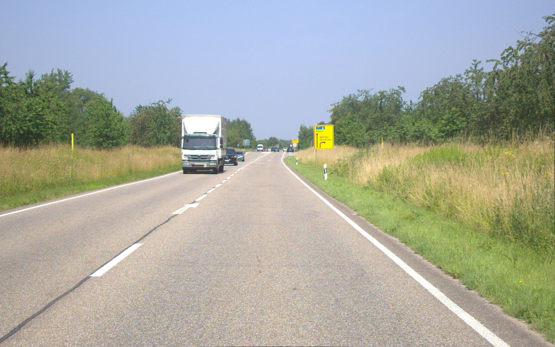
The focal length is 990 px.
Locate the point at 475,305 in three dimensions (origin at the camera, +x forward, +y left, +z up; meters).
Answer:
(10.00, -2.02, -1.36)

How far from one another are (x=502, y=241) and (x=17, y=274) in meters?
8.48

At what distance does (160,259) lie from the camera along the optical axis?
13.7 metres

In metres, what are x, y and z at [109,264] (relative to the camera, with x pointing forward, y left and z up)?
(13.03, 2.19, -1.23)

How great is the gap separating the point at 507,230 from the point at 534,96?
75.8 feet

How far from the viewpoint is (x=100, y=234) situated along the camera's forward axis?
17395 millimetres

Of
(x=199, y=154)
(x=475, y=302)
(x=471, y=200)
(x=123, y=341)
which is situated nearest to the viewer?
(x=123, y=341)

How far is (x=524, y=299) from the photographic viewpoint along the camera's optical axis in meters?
9.72

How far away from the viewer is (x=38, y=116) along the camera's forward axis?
253 feet

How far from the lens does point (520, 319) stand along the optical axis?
9.16 meters

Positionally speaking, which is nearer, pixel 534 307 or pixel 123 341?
pixel 123 341

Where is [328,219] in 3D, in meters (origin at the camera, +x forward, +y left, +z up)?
(21.71, -1.15, -1.07)

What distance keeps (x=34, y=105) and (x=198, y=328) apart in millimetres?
64500

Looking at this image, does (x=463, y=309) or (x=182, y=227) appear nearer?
(x=463, y=309)

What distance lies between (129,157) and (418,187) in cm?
3554

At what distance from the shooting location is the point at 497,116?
2935 inches

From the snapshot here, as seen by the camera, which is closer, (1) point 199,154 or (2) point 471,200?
(2) point 471,200

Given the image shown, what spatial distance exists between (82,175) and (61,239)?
2429cm

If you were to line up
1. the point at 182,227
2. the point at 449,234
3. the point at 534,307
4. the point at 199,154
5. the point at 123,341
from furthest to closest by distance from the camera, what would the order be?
the point at 199,154
the point at 182,227
the point at 449,234
the point at 534,307
the point at 123,341

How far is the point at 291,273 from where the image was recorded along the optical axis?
12337 mm

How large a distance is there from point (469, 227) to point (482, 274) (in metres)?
8.23

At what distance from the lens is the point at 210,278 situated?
1186 centimetres

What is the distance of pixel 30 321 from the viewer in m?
8.84
